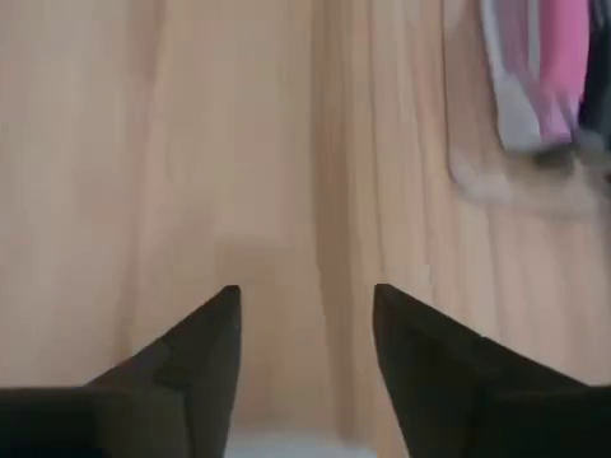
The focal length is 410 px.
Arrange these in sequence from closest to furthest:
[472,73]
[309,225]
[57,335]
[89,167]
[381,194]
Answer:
[57,335], [89,167], [309,225], [381,194], [472,73]

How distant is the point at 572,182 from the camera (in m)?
0.369

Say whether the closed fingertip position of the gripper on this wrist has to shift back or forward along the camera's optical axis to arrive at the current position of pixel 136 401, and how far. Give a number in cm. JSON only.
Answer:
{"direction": "back", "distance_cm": 7.0}

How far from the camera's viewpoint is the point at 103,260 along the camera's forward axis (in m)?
0.233

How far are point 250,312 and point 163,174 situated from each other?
0.339 ft

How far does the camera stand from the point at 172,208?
254 millimetres

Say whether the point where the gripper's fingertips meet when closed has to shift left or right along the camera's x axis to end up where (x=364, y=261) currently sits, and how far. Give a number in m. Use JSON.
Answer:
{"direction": "right", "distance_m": 0.039}

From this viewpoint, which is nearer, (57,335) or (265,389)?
(57,335)

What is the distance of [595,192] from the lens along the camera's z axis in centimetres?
37.6

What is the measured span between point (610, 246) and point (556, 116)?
0.442 feet

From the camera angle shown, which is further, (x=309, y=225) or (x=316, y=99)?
(x=316, y=99)

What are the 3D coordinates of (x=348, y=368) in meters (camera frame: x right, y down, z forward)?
(0.027, 0.089, 0.266)

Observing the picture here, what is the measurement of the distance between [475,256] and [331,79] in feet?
0.567

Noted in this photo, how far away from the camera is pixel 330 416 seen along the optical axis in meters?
0.255

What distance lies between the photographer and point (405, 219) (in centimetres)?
30.8

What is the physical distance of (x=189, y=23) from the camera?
291 mm

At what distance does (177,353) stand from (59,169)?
0.221 meters

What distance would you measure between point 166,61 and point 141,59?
0.053ft

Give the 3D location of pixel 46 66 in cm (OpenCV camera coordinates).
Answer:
(-16.6, -10.4, 25.0)

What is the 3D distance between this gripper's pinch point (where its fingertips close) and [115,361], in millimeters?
166

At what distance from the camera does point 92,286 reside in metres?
0.228

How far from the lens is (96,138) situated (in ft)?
0.818

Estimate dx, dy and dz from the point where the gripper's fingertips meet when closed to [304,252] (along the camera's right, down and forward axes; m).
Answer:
(-0.002, -0.004, 0.166)

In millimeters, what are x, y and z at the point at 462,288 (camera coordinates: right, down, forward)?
(114, 43, 310)

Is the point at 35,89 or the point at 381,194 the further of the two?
the point at 381,194

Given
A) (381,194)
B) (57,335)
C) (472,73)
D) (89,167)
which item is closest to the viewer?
(57,335)
